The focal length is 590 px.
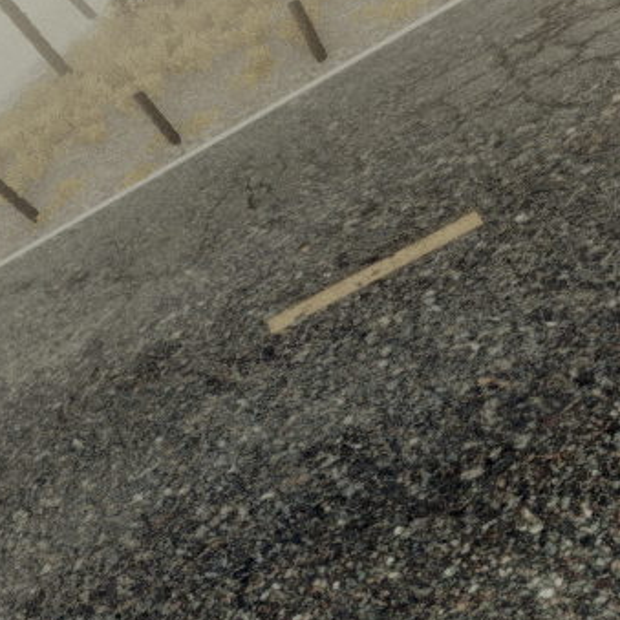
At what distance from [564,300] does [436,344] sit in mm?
1045

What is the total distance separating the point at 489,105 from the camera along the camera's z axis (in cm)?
600

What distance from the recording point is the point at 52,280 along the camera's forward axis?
25.7 ft

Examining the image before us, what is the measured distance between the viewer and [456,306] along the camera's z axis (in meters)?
5.00

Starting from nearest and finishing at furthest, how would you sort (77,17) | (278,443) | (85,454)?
(278,443) < (85,454) < (77,17)

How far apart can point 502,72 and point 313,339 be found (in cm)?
364

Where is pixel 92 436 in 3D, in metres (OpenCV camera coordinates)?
(-2.14, 1.18, 6.02)

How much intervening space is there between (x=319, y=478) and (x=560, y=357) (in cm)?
203

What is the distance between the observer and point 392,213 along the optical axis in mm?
5809

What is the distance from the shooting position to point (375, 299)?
538 cm

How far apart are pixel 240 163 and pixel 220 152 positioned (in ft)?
1.86

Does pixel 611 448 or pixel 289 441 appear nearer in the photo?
pixel 611 448

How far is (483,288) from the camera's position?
4971 millimetres

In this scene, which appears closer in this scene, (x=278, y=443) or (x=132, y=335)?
(x=278, y=443)

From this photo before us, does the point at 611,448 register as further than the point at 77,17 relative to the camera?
No

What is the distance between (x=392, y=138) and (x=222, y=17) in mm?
5972

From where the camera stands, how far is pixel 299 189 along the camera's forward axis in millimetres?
6620

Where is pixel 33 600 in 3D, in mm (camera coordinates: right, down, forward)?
(-2321, 2364, 5384)

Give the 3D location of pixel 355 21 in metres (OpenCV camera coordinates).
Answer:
(0.72, -4.50, 8.47)

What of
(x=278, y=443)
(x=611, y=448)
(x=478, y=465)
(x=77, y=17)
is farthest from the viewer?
(x=77, y=17)

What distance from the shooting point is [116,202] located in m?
8.31

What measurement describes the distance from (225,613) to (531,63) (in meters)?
5.87

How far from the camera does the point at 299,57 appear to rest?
8603 millimetres
